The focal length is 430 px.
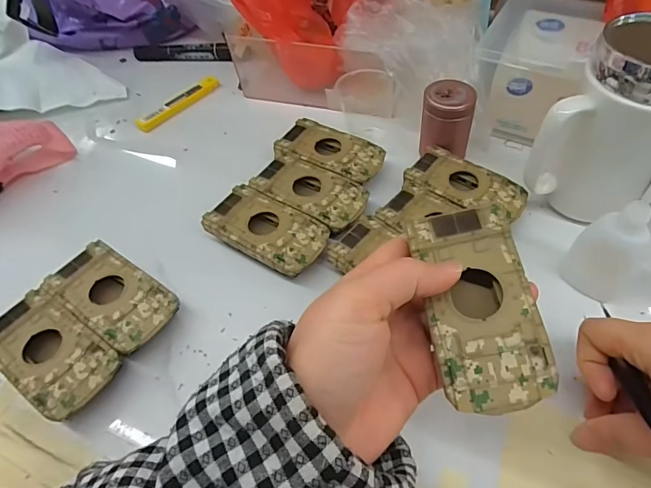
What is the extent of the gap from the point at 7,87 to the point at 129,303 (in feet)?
1.17

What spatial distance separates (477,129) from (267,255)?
23.6cm

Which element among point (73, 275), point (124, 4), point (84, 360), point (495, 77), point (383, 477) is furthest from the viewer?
point (124, 4)

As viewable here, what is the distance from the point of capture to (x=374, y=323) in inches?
6.77

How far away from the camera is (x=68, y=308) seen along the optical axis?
0.31 meters

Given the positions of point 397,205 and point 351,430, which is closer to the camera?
point 351,430

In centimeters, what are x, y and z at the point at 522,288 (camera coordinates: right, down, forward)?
(9.3, 2.1, 19.4)

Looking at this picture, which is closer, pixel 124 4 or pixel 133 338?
pixel 133 338

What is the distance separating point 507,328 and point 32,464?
11.28 inches

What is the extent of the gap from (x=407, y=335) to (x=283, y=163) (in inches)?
8.55

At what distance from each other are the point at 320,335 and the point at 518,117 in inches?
13.11

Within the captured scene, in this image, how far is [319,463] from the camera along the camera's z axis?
0.15 m

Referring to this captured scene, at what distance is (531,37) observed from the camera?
376 mm

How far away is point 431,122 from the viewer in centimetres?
37.5

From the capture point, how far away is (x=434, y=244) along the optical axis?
8.32 inches

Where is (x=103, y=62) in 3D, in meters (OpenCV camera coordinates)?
(-0.266, -0.221, 0.543)

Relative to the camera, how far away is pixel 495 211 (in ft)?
0.69

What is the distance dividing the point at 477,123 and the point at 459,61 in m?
0.06

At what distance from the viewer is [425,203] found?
34.1cm

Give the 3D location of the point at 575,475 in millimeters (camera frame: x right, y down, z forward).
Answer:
(145, 133, 236)

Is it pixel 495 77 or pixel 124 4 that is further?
pixel 124 4

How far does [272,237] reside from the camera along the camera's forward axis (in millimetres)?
335

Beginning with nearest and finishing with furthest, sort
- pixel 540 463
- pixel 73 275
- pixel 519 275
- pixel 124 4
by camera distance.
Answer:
pixel 519 275, pixel 540 463, pixel 73 275, pixel 124 4
